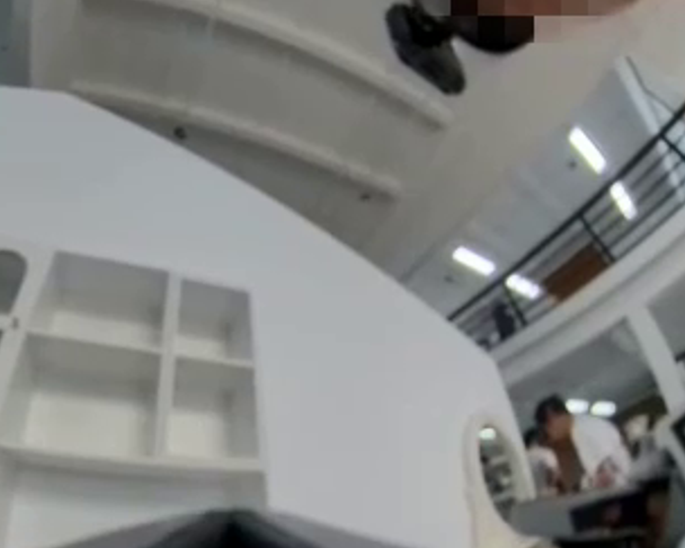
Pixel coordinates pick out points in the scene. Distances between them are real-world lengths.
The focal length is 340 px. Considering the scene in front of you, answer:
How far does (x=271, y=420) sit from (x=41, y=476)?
2.583ft

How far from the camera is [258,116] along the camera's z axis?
16.467ft

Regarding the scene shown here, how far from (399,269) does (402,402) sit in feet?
18.507

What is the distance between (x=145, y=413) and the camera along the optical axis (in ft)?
2.855

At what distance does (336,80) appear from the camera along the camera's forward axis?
16.449ft

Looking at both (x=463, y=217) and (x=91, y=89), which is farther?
(x=463, y=217)

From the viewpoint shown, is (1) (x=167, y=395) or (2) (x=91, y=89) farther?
(2) (x=91, y=89)

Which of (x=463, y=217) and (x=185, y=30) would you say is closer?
(x=185, y=30)

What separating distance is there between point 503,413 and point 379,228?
5.153 m

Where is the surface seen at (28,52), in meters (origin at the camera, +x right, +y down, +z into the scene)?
(-2.767, -2.419, 2.217)

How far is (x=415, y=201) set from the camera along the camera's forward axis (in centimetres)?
680.9

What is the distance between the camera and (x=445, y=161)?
615.6cm

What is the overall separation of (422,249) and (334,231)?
170.0 centimetres

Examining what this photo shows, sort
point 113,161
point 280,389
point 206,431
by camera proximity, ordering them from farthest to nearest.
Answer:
point 113,161, point 280,389, point 206,431

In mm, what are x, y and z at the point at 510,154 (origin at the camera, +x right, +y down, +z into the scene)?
(2985, -2113, 6140)

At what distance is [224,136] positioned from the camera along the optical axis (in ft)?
15.997

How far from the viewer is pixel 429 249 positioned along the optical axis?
677.4cm

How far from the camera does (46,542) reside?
46.6 cm

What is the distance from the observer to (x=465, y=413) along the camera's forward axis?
6.247 feet

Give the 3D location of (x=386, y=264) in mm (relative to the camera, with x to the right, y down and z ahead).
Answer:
(893, -188, 7261)

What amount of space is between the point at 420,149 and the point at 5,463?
264.89 inches

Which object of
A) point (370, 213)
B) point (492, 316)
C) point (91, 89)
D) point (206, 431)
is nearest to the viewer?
point (206, 431)

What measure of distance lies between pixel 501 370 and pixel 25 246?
206.23 inches
